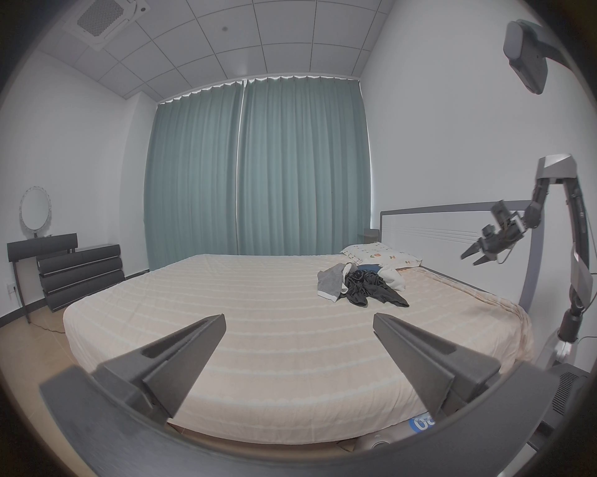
distance the surface at (x=181, y=127) to the surface at (x=289, y=378) (metres) = 3.03
camera-to-surface at (x=414, y=126) distance (metres) = 0.95
the surface at (x=317, y=266) depth (from camera) (metres) = 1.24
camera range gap the surface at (x=354, y=352) over the surface at (x=289, y=378) (metres) = 0.07
the surface at (x=186, y=128) observed depth (metres) = 1.79
the surface at (x=345, y=97) z distance from camera (metres) = 1.76
